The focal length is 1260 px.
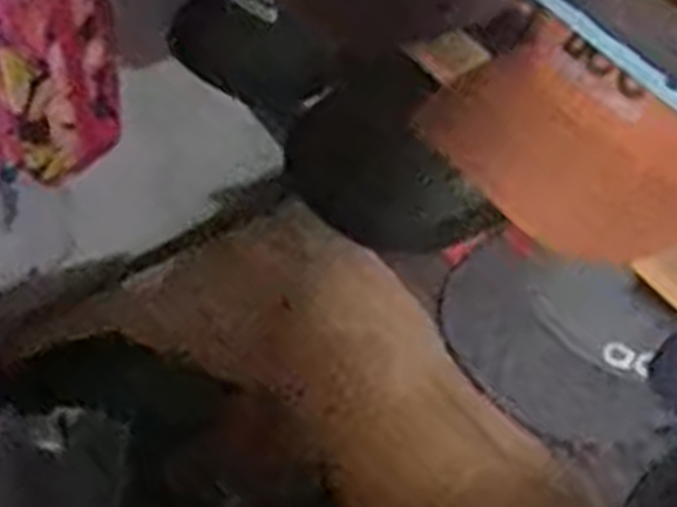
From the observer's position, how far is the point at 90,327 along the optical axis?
1.20 metres

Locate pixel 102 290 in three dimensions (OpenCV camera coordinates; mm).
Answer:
(-232, 38, 1234)

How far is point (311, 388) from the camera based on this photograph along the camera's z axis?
3.934 feet

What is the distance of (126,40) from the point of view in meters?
1.12

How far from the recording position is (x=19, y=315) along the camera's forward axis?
3.880 feet

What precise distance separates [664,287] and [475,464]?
522 mm

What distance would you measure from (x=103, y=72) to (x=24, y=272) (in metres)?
0.35

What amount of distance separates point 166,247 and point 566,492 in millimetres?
456

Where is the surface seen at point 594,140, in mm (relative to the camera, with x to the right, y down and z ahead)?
(132, -60, 684)

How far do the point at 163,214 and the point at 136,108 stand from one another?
134mm

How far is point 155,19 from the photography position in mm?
1124

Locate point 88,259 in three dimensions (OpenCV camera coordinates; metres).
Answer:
(-0.246, 0.007, 1.233)

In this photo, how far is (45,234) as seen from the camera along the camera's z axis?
117.5 centimetres

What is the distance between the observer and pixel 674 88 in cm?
51.1

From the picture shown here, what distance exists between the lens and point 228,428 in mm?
1040

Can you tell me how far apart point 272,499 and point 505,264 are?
0.29m

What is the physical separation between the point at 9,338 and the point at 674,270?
69.1 cm

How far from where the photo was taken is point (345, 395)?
3.926 feet
